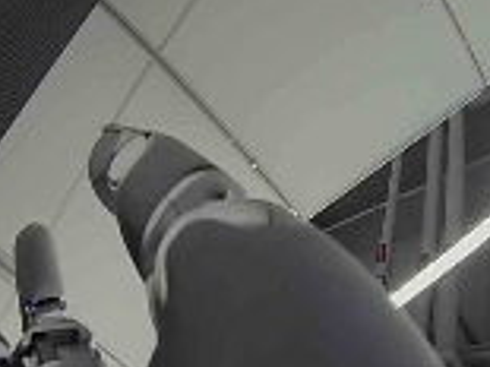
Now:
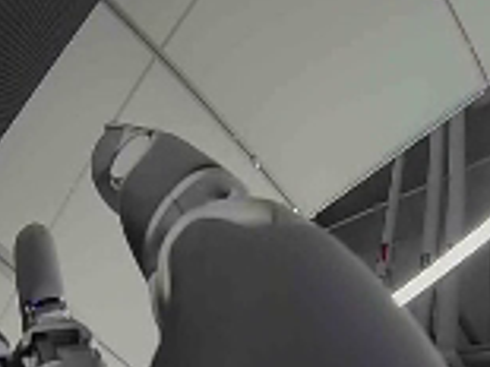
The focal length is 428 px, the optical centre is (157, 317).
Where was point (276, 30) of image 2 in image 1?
[273, 32]
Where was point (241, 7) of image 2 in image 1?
[239, 10]
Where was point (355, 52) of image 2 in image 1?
[352, 53]
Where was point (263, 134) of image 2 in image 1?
[261, 136]
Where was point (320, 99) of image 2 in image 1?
[318, 101]
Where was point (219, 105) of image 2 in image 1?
[217, 108]
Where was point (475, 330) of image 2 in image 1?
[474, 330]
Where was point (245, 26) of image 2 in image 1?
[242, 29]
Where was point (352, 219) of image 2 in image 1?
[351, 220]
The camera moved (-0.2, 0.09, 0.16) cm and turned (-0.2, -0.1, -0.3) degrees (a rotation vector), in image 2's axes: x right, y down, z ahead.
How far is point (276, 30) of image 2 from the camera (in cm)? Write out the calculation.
In image 1: (273, 32)
Lens distortion: too large to triangulate
Estimated depth ≈ 140.2 cm
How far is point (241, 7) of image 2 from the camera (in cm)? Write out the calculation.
In image 1: (239, 10)
Lens distortion: too large to triangulate
Estimated depth ≈ 139.3 cm
